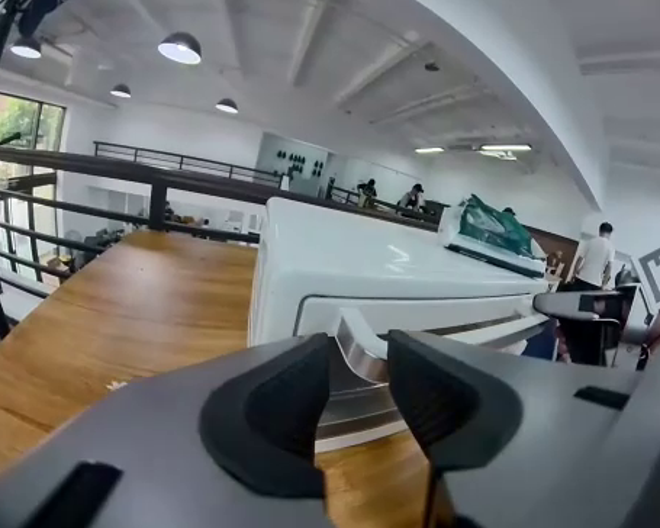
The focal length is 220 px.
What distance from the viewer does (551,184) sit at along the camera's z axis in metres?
2.898

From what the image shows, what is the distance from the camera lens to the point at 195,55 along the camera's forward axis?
149.7 cm

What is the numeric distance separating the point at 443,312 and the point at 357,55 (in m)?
4.326

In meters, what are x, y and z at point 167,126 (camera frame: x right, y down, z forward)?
(-3.923, -2.981, 3.955)

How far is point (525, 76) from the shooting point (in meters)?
0.848

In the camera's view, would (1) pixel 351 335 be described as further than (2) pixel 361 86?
No

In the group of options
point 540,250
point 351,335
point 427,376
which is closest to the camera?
point 427,376

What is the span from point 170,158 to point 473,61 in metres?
5.987

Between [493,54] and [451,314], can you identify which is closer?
[451,314]

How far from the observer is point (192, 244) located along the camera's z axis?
745mm

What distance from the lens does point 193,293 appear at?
50.4 centimetres

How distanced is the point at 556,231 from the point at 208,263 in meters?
5.333

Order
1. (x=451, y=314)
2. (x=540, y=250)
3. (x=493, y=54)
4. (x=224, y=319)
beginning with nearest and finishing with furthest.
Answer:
1. (x=451, y=314)
2. (x=540, y=250)
3. (x=224, y=319)
4. (x=493, y=54)

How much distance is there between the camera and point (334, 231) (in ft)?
0.720

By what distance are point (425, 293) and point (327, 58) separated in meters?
4.639

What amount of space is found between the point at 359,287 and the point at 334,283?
0.056 ft

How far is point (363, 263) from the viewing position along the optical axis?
0.513 feet

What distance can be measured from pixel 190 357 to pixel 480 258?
1.573ft

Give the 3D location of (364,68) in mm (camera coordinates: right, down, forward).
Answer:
(539, -3523, 2982)

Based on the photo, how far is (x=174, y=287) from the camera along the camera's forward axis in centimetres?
49.8

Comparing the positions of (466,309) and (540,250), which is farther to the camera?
(540,250)

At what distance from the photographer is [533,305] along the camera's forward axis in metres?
0.208

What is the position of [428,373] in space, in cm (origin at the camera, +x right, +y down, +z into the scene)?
(3.8, 4.6, 8.1)
